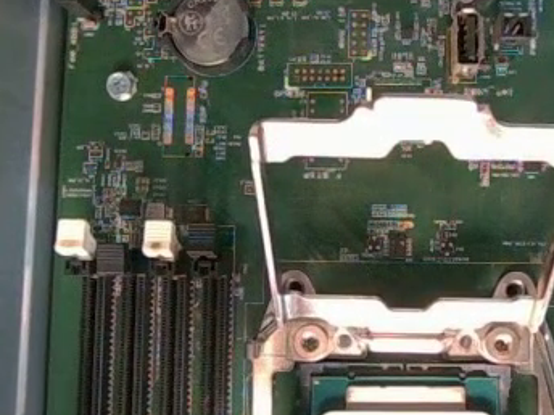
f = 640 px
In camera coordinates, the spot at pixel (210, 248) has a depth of 0.154 m.
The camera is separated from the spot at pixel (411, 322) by 0.153 m.
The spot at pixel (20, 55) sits 0.162 m from the camera.
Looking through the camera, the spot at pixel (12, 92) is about 0.160 m away.
